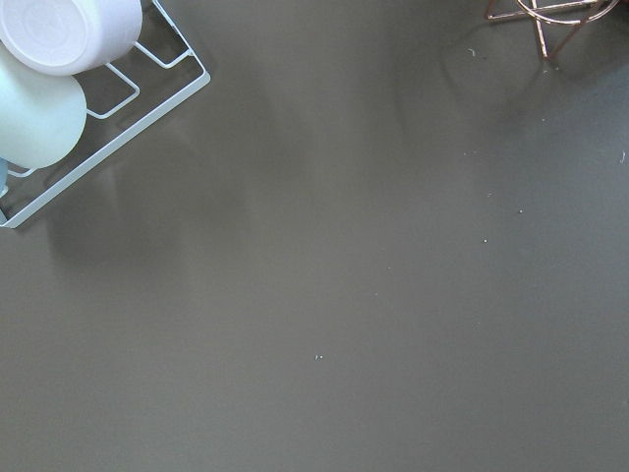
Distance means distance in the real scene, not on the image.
Question: How far apart, point to point, are the point at (371, 422) and the point at (211, 29)? Round it. Use a full sentence.
Answer: The 3D distance between the point at (371, 422) and the point at (211, 29) comes to 37 cm.

Question: Need depth of the point at (605, 39) from the camera. Round it. Use a full sentence.
Answer: The point at (605, 39) has a depth from the camera of 37 cm.

Question: If I'm looking through this camera, how far away is the point at (524, 29)? Round it. Use a full sentence.
Answer: The point at (524, 29) appears at a camera distance of 38 cm.

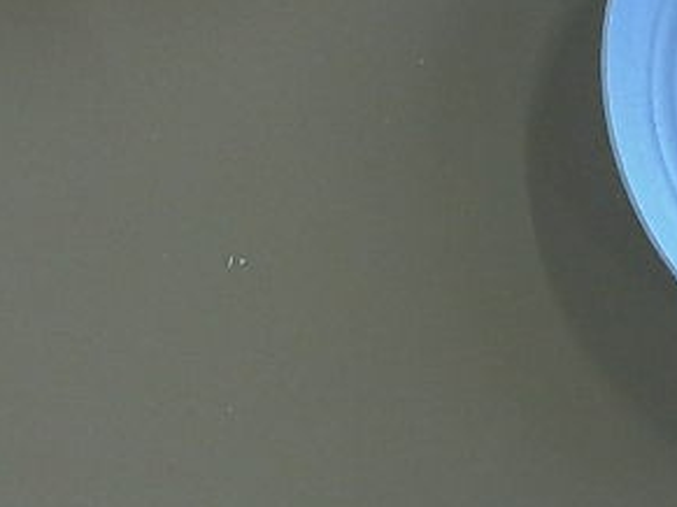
Question: How far apart, point to point, are the point at (559, 463) and the point at (647, 40)? Round it. Use a full sentence.
Answer: The 3D distance between the point at (559, 463) and the point at (647, 40) comes to 15 cm.

Question: Need depth of the point at (378, 166) from the camera. Round it. Use a full sentence.
Answer: The point at (378, 166) has a depth from the camera of 37 cm.

Question: If I'm looking through this camera, how far away is the point at (559, 463)? Round it. Use a full sentence.
Answer: The point at (559, 463) appears at a camera distance of 35 cm.

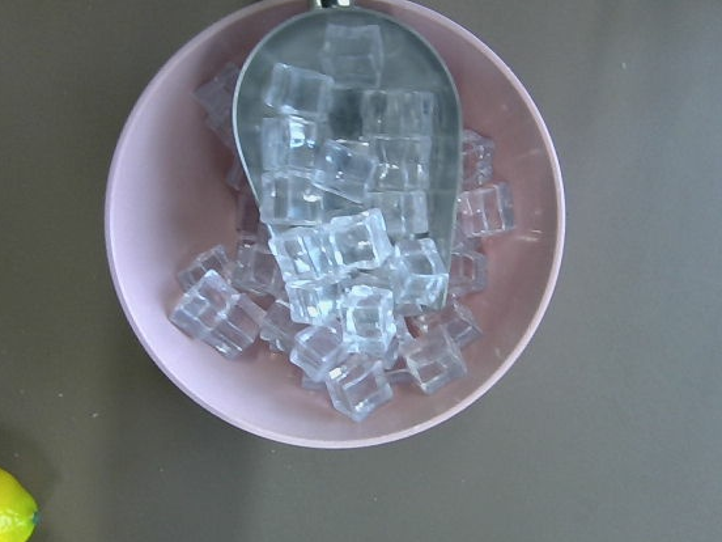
Question: How far apart, point to point, are the point at (4, 113) and the point at (700, 343)? Round it. Use a full sentence.
Answer: The 3D distance between the point at (4, 113) and the point at (700, 343) comes to 43 cm.

Question: Need depth of the point at (297, 140) from the camera. Round it. Use a full sentence.
Answer: The point at (297, 140) has a depth from the camera of 26 cm.

Question: If I'm looking through this camera, how far away is the point at (576, 71)? Round it. Use a full sentence.
Answer: The point at (576, 71) appears at a camera distance of 35 cm.

